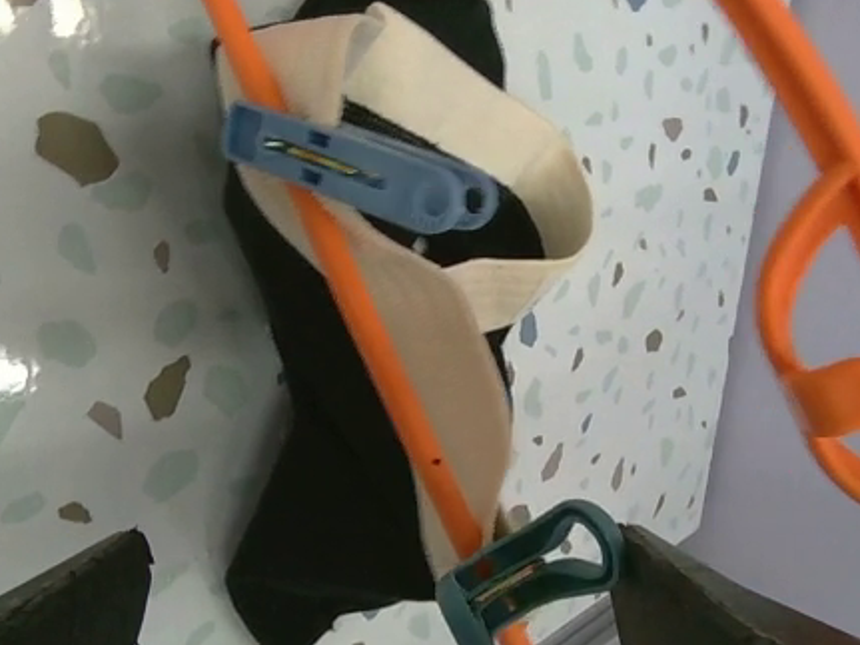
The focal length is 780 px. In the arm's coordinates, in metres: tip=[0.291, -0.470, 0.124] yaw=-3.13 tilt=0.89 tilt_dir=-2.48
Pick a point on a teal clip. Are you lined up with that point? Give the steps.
Teal clip: at (529, 562)
Where the gripper would land, going straight down: (116, 400)
Gap right in the image ≈ 0.019 m
Gap up in the image ≈ -0.003 m
Image right, in the arm's axes = (cos(yaw), sin(yaw)) = (cos(-3.13), sin(-3.13)) = (-1.000, -0.012)
Image up, in the arm's axes = (-sin(yaw), cos(yaw)) = (0.012, -1.000)
Move = gap right · image right + gap up · image up = 0.019 · (-1.000, -0.012) + (-0.003) · (0.012, -1.000) = (-0.019, 0.003) m
Target = tip + move = (0.291, -0.470) + (-0.019, 0.003) = (0.272, -0.467) m
Distance to move = √((-0.019)² + 0.003²) = 0.019 m
Lined up (within 0.02 m)? 0.019 < 0.02, so yes
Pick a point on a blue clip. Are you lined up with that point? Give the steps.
Blue clip: at (360, 166)
Where the gripper would land, going straight down: (116, 400)
Gap right in the image ≈ 0.012 m
Gap up in the image ≈ 0.067 m
Image right, in the arm's axes = (cos(yaw), sin(yaw)) = (cos(-3.13), sin(-3.13)) = (-1.000, -0.012)
Image up, in the arm's axes = (-sin(yaw), cos(yaw)) = (0.012, -1.000)
Move = gap right · image right + gap up · image up = 0.012 · (-1.000, -0.012) + 0.067 · (0.012, -1.000) = (-0.011, -0.067) m
Target = tip + move = (0.291, -0.470) + (-0.011, -0.067) = (0.280, -0.537) m
Distance to move = √((-0.011)² + (-0.067)²) = 0.068 m
Lined up (within 0.02 m)? 0.068 ≥ 0.02, so no
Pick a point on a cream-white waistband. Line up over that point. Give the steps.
Cream-white waistband: at (469, 316)
Where the gripper would land, going straight down: (116, 400)
Gap right in the image ≈ 0.035 m
Gap up in the image ≈ 0.036 m
Image right, in the arm's axes = (cos(yaw), sin(yaw)) = (cos(-3.13), sin(-3.13)) = (-1.000, -0.012)
Image up, in the arm's axes = (-sin(yaw), cos(yaw)) = (0.012, -1.000)
Move = gap right · image right + gap up · image up = 0.035 · (-1.000, -0.012) + 0.036 · (0.012, -1.000) = (-0.035, -0.036) m
Target = tip + move = (0.291, -0.470) + (-0.035, -0.036) = (0.256, -0.506) m
Distance to move = √((-0.035)² + (-0.036)²) = 0.050 m
Lined up before moving (within 0.02 m)? 0.050 ≥ 0.02, so no
